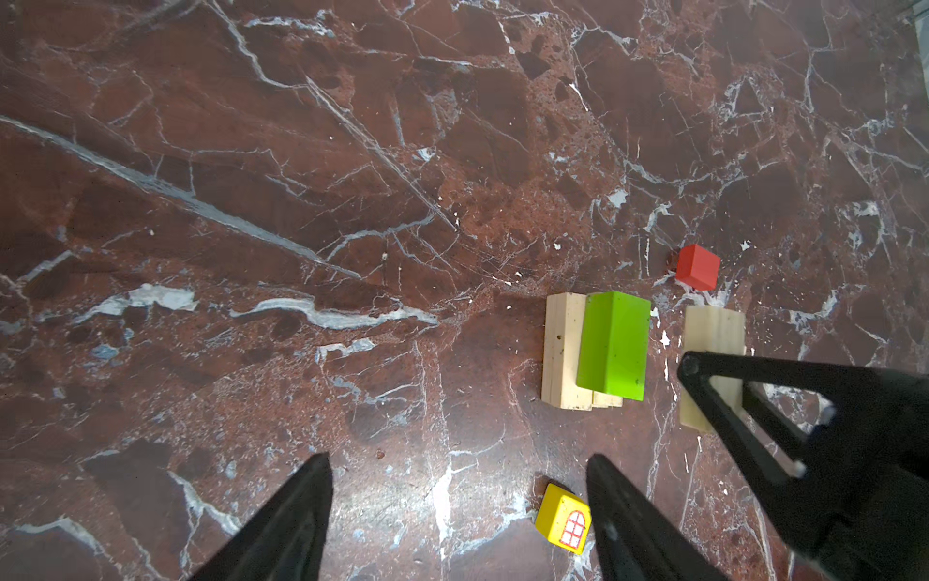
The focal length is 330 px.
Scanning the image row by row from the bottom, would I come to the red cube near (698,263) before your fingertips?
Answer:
Nope
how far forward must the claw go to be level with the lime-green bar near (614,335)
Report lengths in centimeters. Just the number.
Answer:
10.7
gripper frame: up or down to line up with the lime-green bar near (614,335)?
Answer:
down
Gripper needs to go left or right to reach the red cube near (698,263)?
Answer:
right
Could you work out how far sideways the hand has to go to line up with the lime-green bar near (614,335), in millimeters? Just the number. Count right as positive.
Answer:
+97
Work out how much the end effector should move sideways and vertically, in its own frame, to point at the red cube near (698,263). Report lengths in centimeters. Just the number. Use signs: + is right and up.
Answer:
(+21.3, -2.2)
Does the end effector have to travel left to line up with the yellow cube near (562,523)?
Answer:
Nope
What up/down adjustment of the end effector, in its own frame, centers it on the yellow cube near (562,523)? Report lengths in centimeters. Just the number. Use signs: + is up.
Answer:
-14.5
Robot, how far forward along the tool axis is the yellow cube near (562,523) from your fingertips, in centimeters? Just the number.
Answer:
6.9
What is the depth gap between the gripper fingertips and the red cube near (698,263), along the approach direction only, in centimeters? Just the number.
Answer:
20.5
